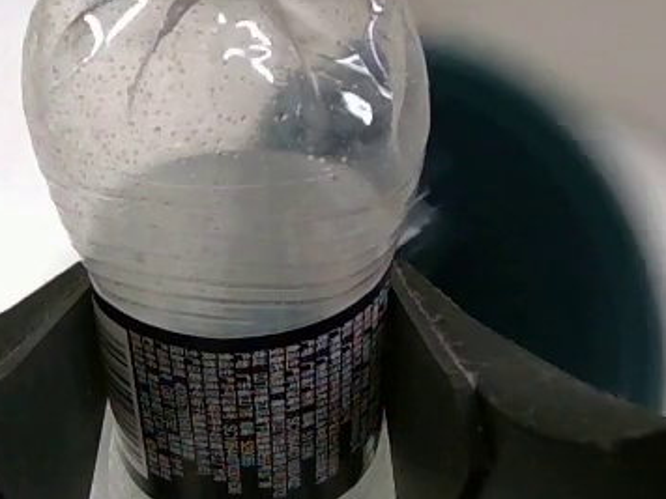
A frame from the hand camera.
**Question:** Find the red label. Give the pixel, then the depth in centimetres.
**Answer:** There isn't a red label in this view.

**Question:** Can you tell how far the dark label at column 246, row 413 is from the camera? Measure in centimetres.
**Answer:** Roughly 11.9 cm from the viewpoint.

